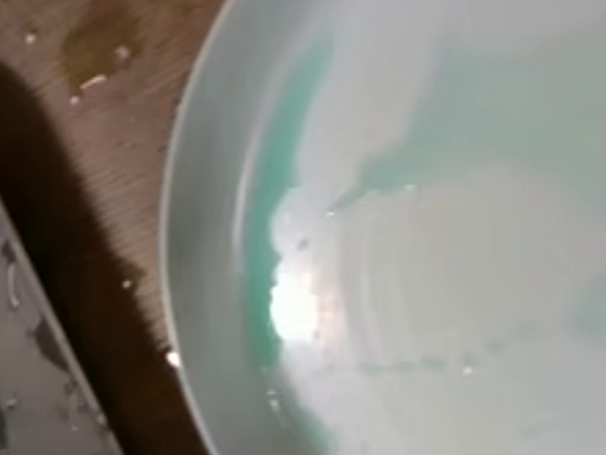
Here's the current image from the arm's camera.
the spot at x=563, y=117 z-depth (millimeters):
199
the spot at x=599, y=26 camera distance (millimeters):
195
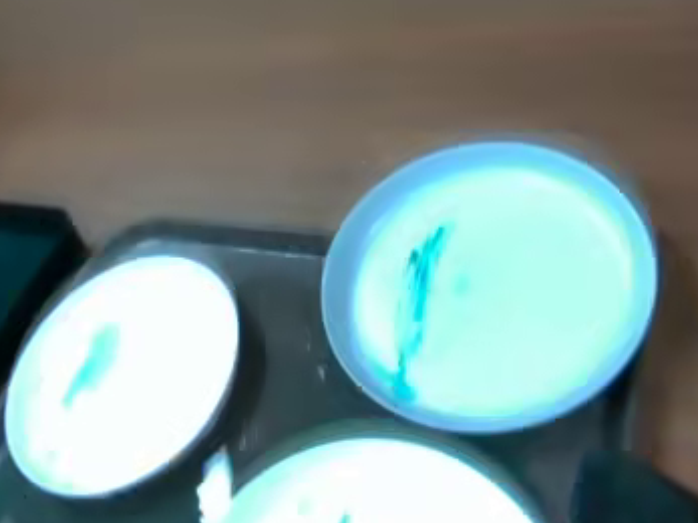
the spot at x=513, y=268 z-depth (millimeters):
402
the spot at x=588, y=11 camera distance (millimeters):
552
